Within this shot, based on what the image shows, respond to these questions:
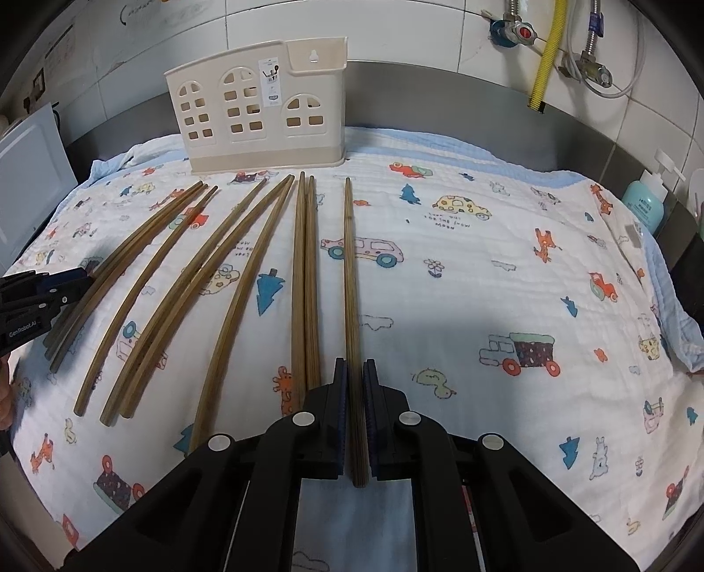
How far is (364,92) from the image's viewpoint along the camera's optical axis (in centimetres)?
28.2

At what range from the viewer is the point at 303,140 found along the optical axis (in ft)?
0.78

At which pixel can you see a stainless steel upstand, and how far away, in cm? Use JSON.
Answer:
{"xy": [462, 101], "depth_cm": 27.1}

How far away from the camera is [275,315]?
0.482ft

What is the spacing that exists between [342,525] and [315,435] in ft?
0.18

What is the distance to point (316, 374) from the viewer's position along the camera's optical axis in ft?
0.41

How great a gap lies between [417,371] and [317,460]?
0.08 metres

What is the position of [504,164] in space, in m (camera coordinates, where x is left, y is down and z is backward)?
(-0.217, -0.191, -0.305)

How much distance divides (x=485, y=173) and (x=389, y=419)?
31.1cm

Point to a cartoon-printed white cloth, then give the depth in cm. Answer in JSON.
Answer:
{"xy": [505, 273], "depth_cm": 17.1}

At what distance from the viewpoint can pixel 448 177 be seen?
25.5 centimetres

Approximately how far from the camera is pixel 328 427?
0.251 feet

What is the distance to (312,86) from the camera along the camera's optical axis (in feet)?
0.63

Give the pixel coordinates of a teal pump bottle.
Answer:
(647,200)

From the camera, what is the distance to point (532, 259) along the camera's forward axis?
181 millimetres

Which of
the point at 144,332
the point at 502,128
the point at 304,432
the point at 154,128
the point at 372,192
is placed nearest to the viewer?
the point at 304,432

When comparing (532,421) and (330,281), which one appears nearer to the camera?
(532,421)

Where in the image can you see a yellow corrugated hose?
[548, 48]

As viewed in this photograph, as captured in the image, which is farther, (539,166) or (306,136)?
(539,166)

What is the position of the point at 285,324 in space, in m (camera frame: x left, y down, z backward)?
(0.036, 0.013, -0.144)

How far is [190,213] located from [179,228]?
20mm
